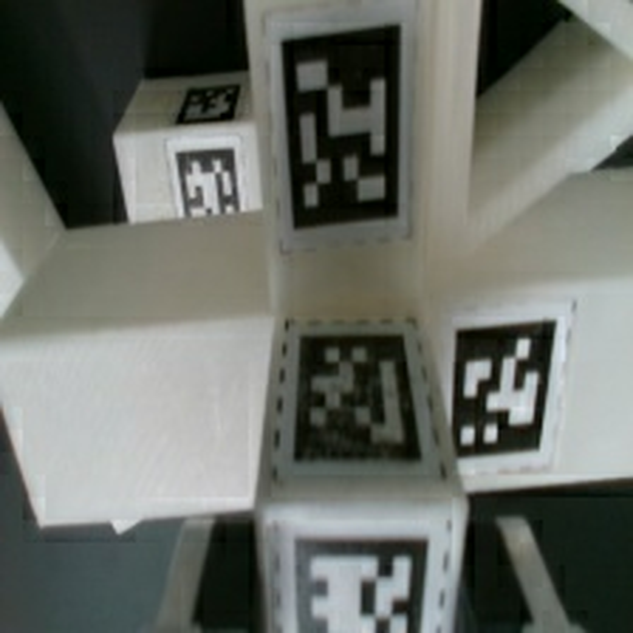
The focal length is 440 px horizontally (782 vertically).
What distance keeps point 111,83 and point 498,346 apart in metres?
0.150

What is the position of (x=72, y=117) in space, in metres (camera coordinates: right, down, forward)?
(-0.098, -0.043, 0.176)

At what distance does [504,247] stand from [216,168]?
0.308ft

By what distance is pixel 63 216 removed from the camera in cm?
18.8

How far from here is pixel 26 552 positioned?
0.250 metres

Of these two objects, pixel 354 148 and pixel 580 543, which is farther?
pixel 580 543

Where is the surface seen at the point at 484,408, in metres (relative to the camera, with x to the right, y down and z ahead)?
(0.038, 0.013, 0.103)

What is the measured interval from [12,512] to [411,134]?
253mm

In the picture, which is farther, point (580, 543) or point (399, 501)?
point (580, 543)

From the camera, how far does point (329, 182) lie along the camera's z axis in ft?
0.286

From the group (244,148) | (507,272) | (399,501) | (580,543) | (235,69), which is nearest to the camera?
(399,501)

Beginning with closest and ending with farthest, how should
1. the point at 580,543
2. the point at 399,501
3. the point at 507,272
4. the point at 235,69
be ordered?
the point at 399,501 → the point at 507,272 → the point at 235,69 → the point at 580,543

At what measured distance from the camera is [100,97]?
173 mm

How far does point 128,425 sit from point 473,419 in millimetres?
79

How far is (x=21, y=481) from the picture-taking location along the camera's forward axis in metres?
0.234

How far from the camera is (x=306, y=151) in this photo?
0.086 metres

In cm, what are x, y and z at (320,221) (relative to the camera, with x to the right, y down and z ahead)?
(0.0, -1.0, 8.7)

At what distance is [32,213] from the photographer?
17.1 centimetres

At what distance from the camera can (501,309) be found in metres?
0.096

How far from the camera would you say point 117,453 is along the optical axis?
10.4 cm

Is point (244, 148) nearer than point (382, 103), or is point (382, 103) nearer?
point (382, 103)

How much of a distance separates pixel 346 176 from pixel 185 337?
3.9cm

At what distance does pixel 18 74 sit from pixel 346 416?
0.166 m
